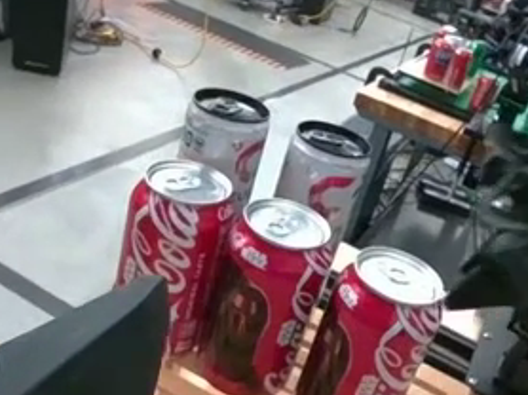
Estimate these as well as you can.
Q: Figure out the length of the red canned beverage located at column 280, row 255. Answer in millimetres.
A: around 129 millimetres
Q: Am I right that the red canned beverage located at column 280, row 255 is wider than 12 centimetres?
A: no
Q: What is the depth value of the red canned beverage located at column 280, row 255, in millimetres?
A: around 350 millimetres
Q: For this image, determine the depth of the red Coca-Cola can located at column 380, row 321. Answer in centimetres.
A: around 33.8 centimetres
